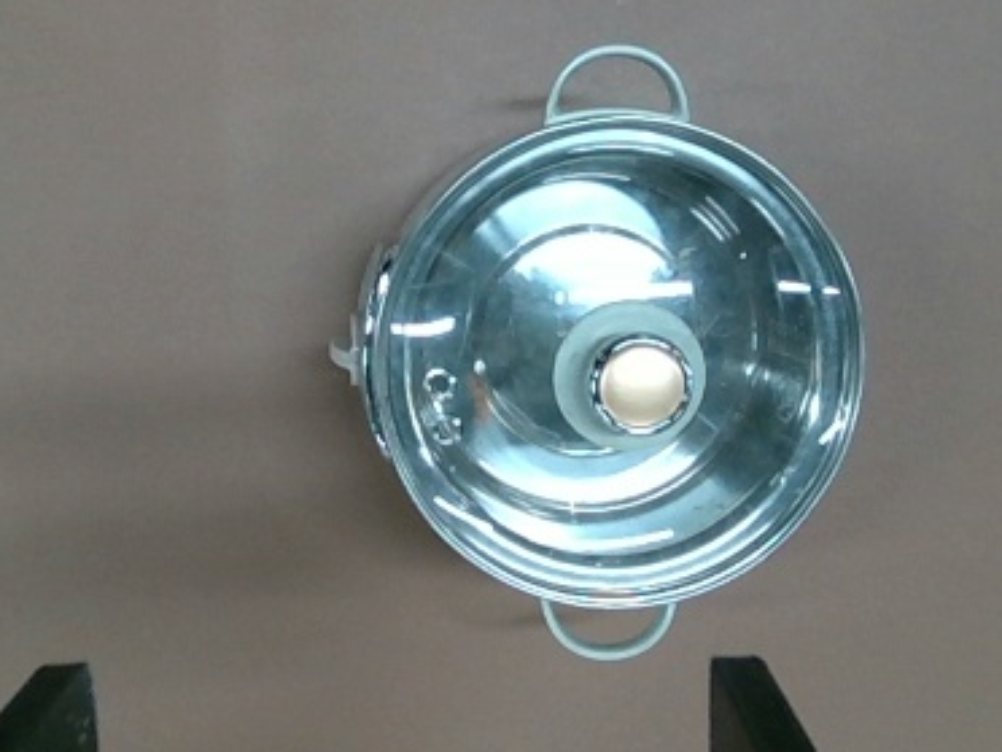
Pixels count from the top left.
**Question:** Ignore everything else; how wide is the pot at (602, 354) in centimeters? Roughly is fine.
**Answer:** 25

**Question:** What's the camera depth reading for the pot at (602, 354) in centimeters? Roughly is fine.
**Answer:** 47

